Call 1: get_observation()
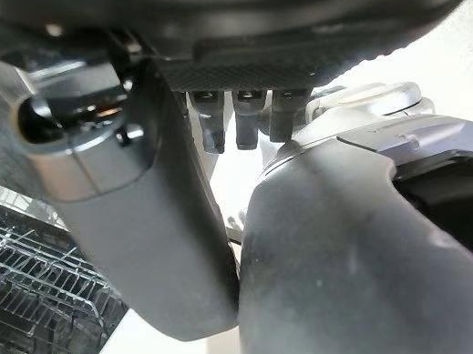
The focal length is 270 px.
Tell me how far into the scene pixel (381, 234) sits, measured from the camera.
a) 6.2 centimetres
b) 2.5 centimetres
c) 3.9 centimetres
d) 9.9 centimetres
a)
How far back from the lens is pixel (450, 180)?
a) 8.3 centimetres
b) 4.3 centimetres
a)
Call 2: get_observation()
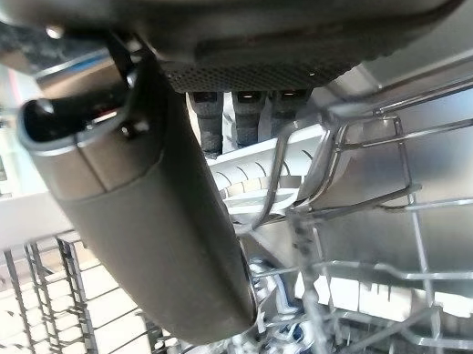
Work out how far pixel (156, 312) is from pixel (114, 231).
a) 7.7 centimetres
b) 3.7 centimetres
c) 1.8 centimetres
b)
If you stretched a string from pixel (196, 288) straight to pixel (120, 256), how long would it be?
2.5 centimetres.
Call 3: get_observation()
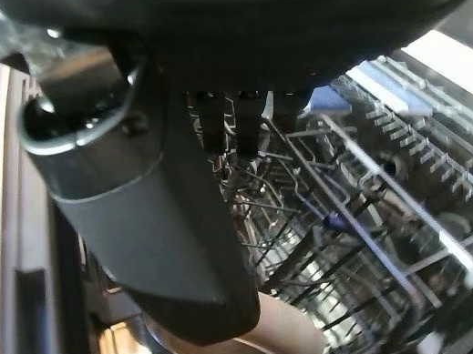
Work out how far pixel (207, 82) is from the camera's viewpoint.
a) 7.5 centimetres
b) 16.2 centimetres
a)
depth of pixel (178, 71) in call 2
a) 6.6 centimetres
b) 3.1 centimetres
a)
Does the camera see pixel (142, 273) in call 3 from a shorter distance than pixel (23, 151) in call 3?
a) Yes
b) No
a)
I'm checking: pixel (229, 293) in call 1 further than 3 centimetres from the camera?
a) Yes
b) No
a)
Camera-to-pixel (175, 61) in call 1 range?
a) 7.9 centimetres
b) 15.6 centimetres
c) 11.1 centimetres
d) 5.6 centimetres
d)
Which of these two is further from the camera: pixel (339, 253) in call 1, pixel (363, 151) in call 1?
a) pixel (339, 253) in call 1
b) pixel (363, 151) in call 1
b)
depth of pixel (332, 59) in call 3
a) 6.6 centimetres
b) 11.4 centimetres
a)
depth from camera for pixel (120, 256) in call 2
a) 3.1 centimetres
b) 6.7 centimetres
b)
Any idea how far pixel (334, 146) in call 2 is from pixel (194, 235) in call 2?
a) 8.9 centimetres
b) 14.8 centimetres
b)
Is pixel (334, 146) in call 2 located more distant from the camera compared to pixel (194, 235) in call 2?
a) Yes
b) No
a)
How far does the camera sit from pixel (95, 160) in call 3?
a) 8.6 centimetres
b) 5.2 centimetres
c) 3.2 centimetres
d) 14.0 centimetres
b)
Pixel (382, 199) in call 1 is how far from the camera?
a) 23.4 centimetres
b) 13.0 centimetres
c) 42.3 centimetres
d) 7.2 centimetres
d)
